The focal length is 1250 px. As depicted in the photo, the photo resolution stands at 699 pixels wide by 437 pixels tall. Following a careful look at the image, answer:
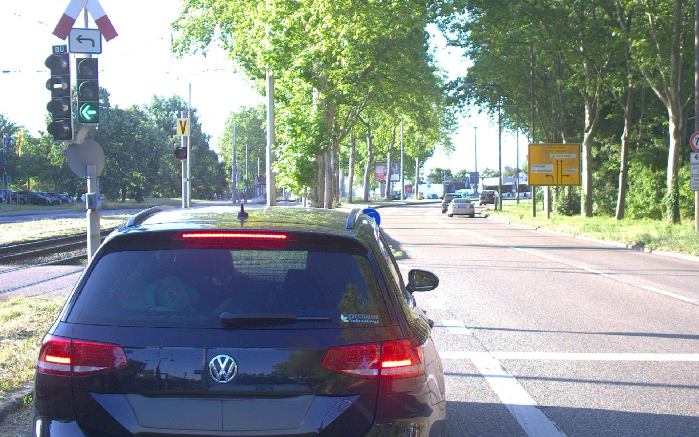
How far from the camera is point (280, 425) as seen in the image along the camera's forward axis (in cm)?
475

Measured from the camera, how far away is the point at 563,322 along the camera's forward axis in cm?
1516

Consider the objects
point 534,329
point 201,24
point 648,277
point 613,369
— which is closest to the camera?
point 613,369

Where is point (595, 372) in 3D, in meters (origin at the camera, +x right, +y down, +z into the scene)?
(2.15, 1.37, 10.80)

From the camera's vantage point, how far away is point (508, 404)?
9.19 m

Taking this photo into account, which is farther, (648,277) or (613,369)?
(648,277)

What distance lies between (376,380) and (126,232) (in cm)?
139

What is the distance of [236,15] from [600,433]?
44.0 m

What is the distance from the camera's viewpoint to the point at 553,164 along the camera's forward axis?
6737cm

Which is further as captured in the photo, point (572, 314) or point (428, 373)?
point (572, 314)

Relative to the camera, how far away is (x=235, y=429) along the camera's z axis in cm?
478

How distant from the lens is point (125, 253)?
5128 millimetres

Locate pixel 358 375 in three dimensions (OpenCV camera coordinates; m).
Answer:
(0.04, 0.62, 4.79)

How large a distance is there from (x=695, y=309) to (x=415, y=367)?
1306 centimetres

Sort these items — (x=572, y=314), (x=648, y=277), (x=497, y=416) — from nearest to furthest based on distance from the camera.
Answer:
(x=497, y=416) → (x=572, y=314) → (x=648, y=277)

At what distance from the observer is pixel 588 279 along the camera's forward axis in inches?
910

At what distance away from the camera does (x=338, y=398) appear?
4724mm

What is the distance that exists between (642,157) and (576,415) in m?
69.4

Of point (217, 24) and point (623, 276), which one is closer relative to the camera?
point (623, 276)

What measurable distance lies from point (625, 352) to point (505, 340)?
4.64ft

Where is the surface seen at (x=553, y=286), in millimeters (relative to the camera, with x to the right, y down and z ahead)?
(3502, 1225, 21138)

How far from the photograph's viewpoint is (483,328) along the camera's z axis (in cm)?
1431

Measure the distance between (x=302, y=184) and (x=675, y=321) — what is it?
2590cm
